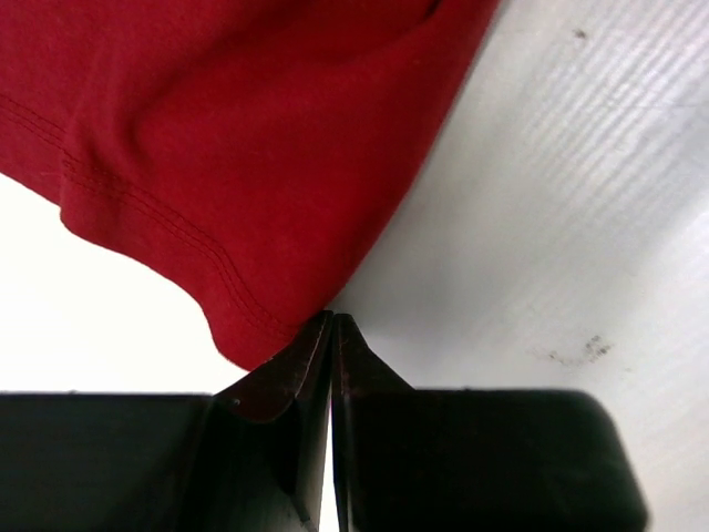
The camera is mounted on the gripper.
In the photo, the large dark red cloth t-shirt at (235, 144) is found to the left of the gripper.
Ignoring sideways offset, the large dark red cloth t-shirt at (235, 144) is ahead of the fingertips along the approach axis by 0.024 metres.
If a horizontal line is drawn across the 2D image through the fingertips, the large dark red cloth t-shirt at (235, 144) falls above it.
